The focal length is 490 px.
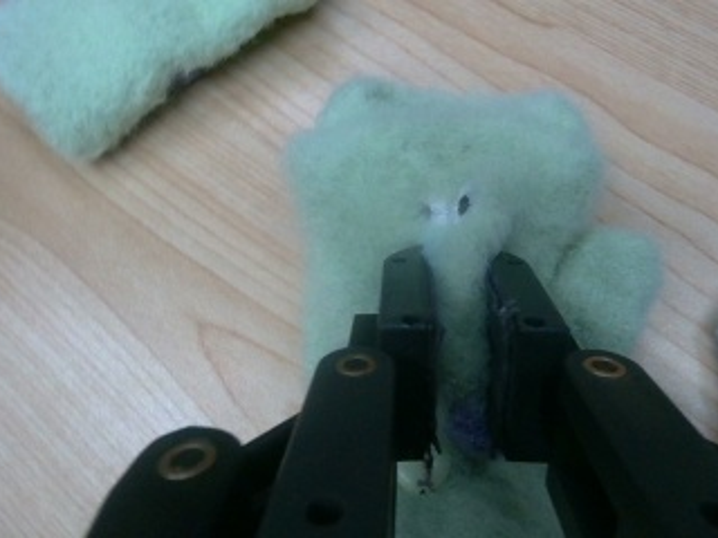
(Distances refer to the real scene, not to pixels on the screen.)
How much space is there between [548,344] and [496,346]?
0.010m

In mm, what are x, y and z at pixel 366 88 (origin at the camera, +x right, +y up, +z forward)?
(2, 38, 103)

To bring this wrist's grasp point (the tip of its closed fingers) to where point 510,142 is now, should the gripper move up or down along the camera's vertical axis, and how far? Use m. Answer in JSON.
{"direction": "up", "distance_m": 0.030}

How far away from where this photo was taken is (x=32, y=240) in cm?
13.8

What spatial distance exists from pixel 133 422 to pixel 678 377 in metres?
0.125

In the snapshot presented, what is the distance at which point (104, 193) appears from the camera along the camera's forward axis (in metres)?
0.140

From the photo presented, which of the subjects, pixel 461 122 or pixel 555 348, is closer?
pixel 555 348

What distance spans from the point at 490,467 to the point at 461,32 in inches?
4.80

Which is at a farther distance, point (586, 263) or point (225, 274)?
point (225, 274)

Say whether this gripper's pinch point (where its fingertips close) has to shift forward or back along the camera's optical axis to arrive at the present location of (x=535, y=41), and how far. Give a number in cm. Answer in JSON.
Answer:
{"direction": "forward", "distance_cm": 2.8}

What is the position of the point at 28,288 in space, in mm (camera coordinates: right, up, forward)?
(-85, -5, 133)

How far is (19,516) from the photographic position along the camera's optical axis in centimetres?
11.4

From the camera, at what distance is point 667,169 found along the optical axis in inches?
4.74

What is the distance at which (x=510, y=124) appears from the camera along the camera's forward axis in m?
0.092

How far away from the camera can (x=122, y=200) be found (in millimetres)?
138

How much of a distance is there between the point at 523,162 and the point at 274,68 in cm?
9.0

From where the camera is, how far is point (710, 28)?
13.3 cm

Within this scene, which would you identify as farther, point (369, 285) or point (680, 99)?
point (680, 99)

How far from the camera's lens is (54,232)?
138mm

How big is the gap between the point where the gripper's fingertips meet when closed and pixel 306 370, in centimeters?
3.6

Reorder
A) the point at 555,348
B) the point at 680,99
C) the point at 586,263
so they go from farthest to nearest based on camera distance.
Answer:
1. the point at 680,99
2. the point at 586,263
3. the point at 555,348

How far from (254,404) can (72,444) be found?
0.140 feet

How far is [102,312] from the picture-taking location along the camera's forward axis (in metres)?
0.128

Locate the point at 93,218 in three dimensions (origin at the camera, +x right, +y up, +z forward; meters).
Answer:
(-0.071, 0.014, 0.138)

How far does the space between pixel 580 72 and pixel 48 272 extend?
154mm

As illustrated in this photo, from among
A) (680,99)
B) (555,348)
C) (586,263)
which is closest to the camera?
(555,348)

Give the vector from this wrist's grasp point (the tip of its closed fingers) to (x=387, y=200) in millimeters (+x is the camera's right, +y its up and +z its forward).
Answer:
(-14, 20, -18)
